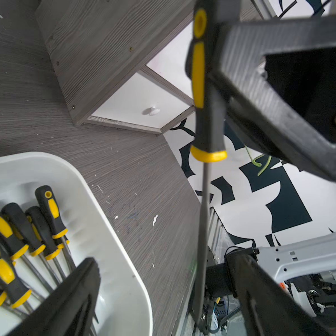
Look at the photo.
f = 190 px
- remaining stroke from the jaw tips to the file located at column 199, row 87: 1.0 cm
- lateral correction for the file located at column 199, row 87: Right
